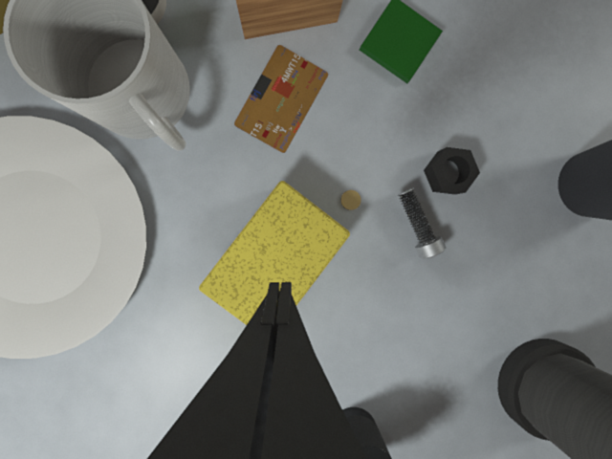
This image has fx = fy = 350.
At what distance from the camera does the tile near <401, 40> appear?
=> Estimated at 12.7in.
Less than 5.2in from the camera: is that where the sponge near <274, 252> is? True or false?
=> false
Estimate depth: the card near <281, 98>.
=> Maybe 12.8in.
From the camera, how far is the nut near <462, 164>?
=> 12.8in, roughly.
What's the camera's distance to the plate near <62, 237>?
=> Around 12.3in.
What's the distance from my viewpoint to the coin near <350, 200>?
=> The coin near <350, 200> sits about 12.9in away.
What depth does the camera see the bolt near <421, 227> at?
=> I'd estimate 12.4in.
